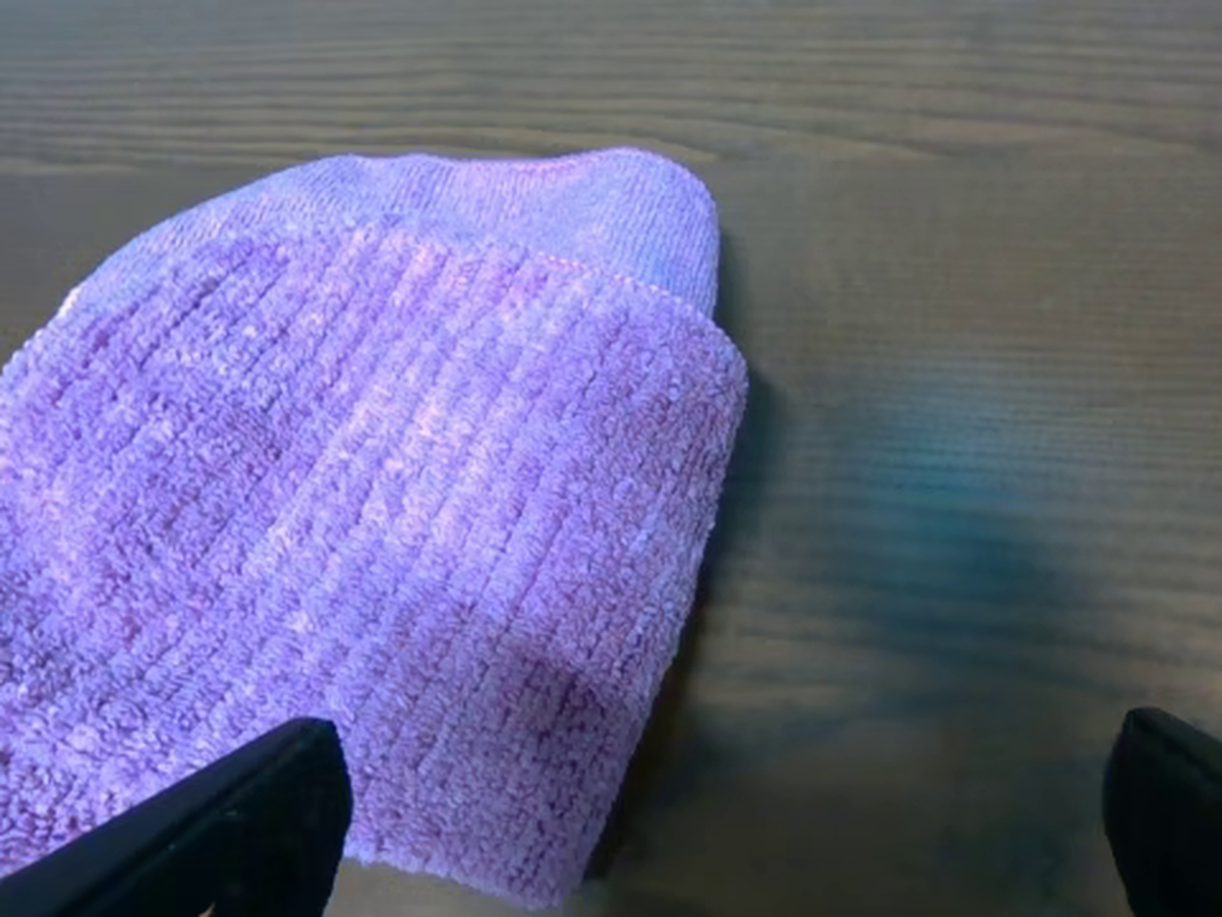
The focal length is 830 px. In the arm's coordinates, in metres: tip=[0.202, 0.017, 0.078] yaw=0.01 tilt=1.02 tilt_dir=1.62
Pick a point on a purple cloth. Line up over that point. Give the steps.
Purple cloth: pixel (324, 487)
Spot straight below the gripper: (732, 852)
Offset right in the picture ≈ -0.075 m
Offset up in the picture ≈ 0.056 m
Picture right, in the arm's axes = (cos(yaw), sin(yaw)) = (cos(0.01), sin(0.01)) = (1.000, 0.010)
Picture up, in the arm's axes = (-sin(yaw), cos(yaw)) = (-0.010, 1.000)
Move = offset right * picture right + offset up * picture up = -0.075 * (1.000, 0.010) + 0.056 * (-0.010, 1.000) = (-0.076, 0.055) m
Goal = tip + move = (0.202, 0.017) + (-0.076, 0.055) = (0.126, 0.072) m
Distance to move = sqrt((-0.076)^2 + 0.055^2) = 0.094 m
Lined up before moving (within 0.02 m)? 0.094 >= 0.02, so no
